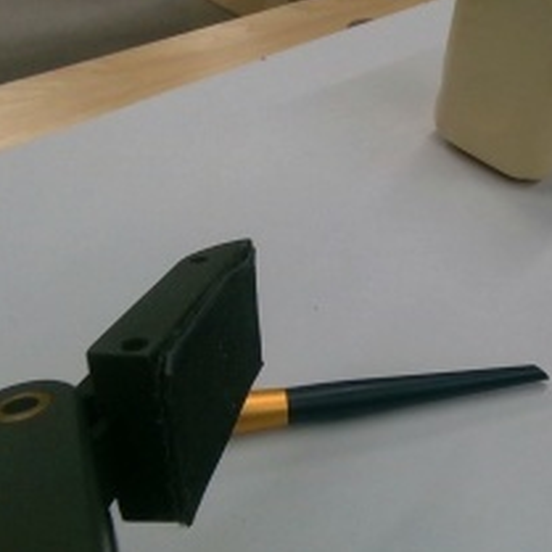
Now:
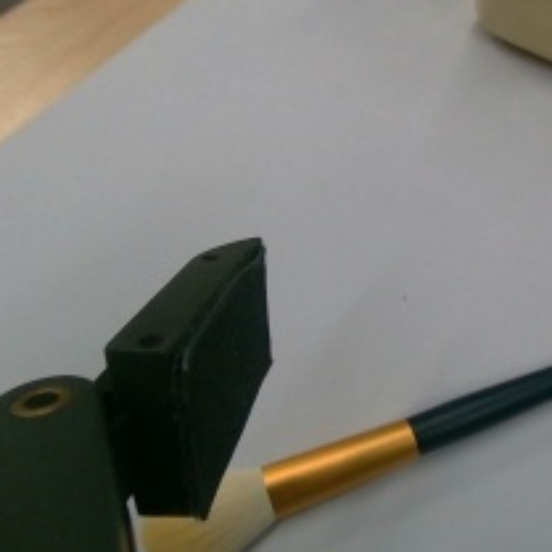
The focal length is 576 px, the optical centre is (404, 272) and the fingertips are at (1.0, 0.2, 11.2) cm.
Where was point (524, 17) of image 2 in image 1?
[469, 124]
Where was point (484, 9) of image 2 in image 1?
[440, 118]
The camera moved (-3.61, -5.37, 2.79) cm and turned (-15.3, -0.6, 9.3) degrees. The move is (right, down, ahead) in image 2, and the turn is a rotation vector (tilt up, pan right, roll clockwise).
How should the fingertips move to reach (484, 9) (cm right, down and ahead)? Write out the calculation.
Same point in image 1: (440, 118)
Lens distortion: small
Corrected for the turn = (440, 118) rotated by (15.3, 0.6, -9.3) degrees = (409, -69)
Parallax in y = -69 − 9 = -78 px
Pixels from centre = -69 − 272 = -341 px
Depth = (focal length × move down − pixels from centre × move ahead) ÷ parallax = (576 × (-5.37) − (-341) × 2.79) ÷ (-78) = (-3093.12 − (-951.39)) ÷ (-78) = -2141.73 ÷ (-78) = 27.5 cm
Right of the camera = (x − centre x) × depth ÷ focal length = (484 − 404) × 27.5 ÷ 576 = 3.8 cm
Down from the camera = (y − centre y) × depth ÷ focal length = (9 − 272) × 27.5 ÷ 576 = -12.6 cm
From the fingertips = (right, down, depth) − fingertips = (3.8, -12.6, 27.5) − (1.0, 0.2, 11.2) = (2.8, -12.8, 16.3) cm
Between the fingers? no
